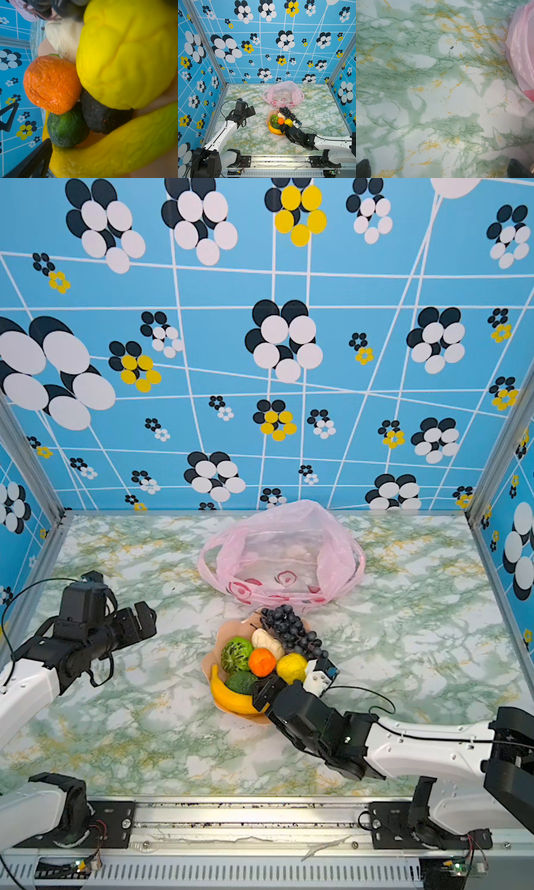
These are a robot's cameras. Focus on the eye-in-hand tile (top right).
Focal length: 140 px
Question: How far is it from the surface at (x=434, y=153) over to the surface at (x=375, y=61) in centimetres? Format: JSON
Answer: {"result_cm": 15.8}

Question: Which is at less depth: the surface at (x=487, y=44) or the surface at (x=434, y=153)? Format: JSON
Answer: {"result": "surface at (x=434, y=153)"}

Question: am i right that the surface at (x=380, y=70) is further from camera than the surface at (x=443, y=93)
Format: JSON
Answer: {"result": false}

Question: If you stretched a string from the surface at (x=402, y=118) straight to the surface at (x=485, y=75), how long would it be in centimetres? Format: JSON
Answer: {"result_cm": 17.4}

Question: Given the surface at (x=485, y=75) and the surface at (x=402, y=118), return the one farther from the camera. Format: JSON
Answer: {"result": "surface at (x=485, y=75)"}

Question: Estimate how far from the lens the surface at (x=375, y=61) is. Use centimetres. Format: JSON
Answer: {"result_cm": 20.6}

